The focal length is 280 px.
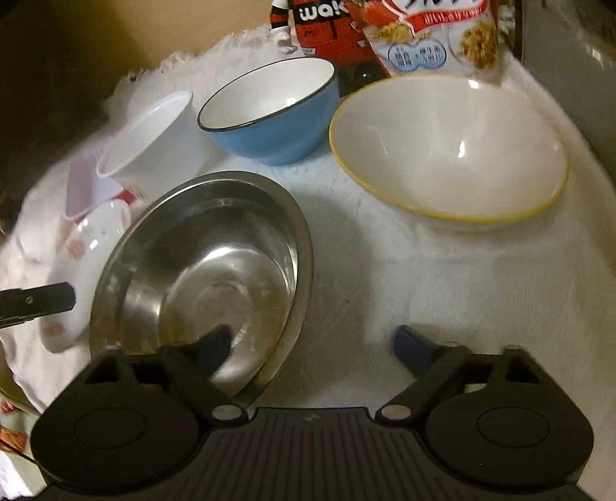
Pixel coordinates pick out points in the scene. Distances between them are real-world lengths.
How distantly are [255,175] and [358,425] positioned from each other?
0.546ft

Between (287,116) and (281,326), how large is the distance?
6.02 inches

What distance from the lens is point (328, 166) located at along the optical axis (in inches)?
9.81

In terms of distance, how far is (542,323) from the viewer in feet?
0.430

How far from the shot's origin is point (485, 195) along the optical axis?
0.185 metres

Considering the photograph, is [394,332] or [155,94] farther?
[155,94]

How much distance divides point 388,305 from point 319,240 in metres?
0.071

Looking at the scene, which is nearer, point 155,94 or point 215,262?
point 215,262

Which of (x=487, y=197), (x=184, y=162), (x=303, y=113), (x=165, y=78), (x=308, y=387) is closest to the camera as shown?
(x=308, y=387)

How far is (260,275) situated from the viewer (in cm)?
20.4

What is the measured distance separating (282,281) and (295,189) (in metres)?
0.093

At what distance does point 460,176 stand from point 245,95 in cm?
23.6

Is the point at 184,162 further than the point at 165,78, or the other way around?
the point at 165,78

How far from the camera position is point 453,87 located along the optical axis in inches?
6.85

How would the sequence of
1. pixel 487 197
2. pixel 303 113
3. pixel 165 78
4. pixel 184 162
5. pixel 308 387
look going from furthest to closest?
pixel 165 78, pixel 184 162, pixel 303 113, pixel 487 197, pixel 308 387

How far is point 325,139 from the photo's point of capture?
0.270m

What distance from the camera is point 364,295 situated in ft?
0.588

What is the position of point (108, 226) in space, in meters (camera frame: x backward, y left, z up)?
(-0.291, 0.250, 0.045)

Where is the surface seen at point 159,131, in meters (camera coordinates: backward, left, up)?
(-0.323, 0.207, 0.178)

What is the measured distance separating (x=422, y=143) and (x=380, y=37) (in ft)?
0.423

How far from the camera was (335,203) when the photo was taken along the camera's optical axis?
0.224m

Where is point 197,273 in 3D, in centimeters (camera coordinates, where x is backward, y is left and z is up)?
(-22.3, 9.3, -0.9)

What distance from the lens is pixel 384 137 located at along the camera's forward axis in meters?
0.194
